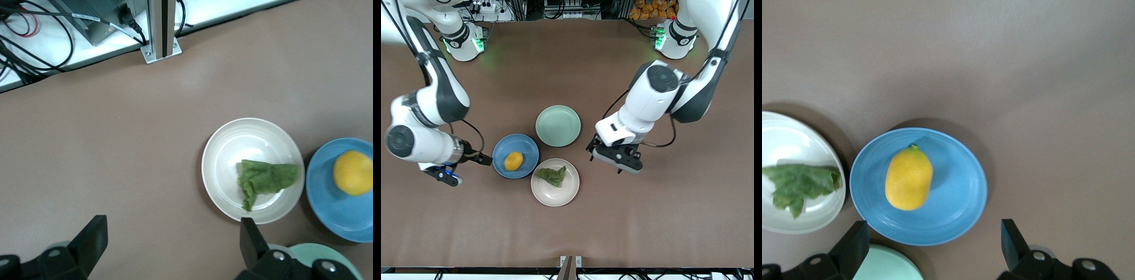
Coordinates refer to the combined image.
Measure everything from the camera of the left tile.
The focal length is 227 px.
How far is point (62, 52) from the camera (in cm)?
46.7
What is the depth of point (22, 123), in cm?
42.1
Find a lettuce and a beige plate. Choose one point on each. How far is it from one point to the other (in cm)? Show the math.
Lettuce: at (265, 178), depth: about 41.9 cm
Beige plate: at (225, 169), depth: about 43.6 cm
Offset across the image: about 7.4 cm
Depth offset = 43.6 - 41.9 = 1.7 cm
Straight-line distance = sqrt(offset across the image^2 + depth offset^2) = sqrt(7.4^2 + 1.7^2) = 7.6 cm
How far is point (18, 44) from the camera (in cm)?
46.0
